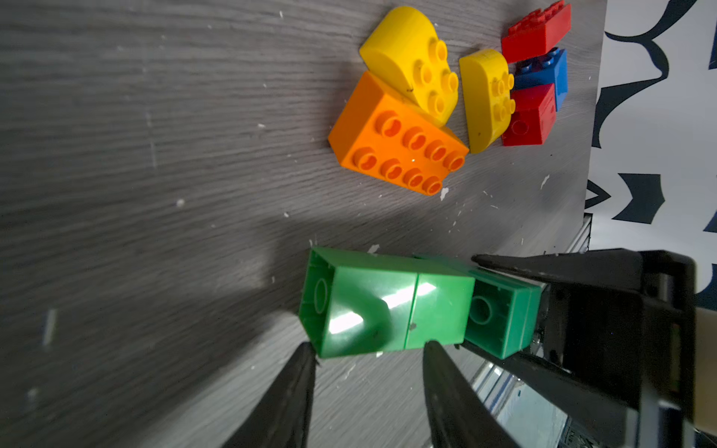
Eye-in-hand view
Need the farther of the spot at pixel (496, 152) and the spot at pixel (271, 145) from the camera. the spot at pixel (496, 152)
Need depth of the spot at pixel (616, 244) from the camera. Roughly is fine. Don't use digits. five hundred seventy-four millimetres
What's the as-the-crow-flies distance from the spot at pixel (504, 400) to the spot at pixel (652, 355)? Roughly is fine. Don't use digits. two hundred forty-one millimetres
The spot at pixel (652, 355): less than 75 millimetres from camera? nope
